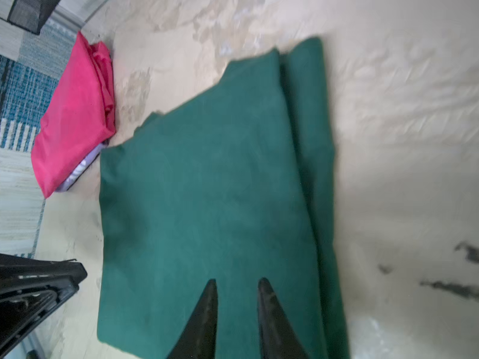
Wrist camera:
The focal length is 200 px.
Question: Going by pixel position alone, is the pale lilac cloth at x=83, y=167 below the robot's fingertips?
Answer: no

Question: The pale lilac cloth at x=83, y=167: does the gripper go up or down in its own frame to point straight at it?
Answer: down

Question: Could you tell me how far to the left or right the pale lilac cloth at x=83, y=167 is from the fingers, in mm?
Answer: left: 281

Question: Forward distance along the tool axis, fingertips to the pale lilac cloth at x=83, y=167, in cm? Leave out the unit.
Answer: 28.1

